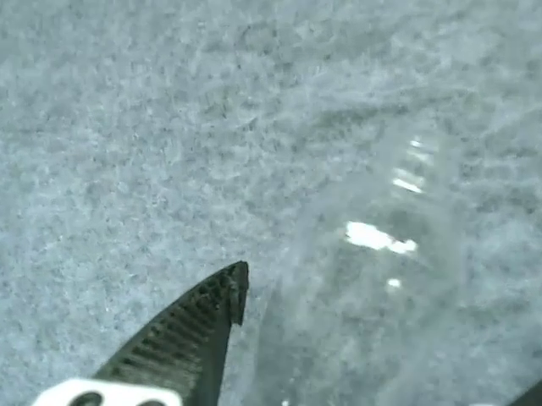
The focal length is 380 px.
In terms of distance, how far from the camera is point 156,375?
0.084 m

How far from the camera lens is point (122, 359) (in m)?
0.086

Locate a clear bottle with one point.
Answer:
(381,238)

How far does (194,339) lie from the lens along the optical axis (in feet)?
0.309
